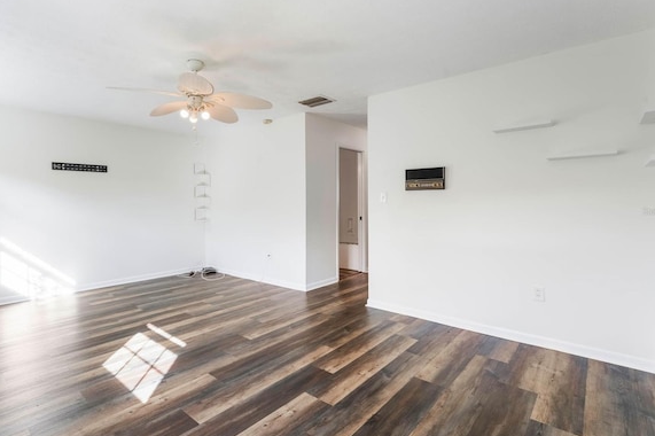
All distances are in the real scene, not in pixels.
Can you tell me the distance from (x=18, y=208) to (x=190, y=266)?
8.27ft

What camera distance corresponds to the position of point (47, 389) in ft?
6.98

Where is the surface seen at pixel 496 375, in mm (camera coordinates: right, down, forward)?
(1167, 1093, 2393)

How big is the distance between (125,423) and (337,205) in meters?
3.68

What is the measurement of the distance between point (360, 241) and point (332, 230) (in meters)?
1.02

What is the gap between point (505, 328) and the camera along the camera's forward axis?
3.03 meters

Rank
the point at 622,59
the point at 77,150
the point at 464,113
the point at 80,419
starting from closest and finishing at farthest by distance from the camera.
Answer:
the point at 80,419 < the point at 622,59 < the point at 464,113 < the point at 77,150

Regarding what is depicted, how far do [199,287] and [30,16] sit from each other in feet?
11.8

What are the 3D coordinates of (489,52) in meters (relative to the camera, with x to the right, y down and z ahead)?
(1.30, -1.34, 2.72)

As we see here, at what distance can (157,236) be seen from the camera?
17.9 feet

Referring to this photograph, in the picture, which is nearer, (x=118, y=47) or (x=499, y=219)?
(x=118, y=47)

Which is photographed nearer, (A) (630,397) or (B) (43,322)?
(A) (630,397)

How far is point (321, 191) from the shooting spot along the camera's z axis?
15.8 feet

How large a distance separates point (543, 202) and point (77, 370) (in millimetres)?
3808

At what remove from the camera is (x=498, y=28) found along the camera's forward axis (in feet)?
7.73

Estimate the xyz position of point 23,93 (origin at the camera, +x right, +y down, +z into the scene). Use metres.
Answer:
(-3.30, -1.35, 3.50)

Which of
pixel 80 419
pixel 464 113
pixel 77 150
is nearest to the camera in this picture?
pixel 80 419

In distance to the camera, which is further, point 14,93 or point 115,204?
point 115,204

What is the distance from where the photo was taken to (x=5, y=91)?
135 inches

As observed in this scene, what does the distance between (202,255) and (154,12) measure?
4.64m

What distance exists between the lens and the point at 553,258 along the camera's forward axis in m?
2.79

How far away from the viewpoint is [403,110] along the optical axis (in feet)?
11.7

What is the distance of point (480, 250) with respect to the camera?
3.15m
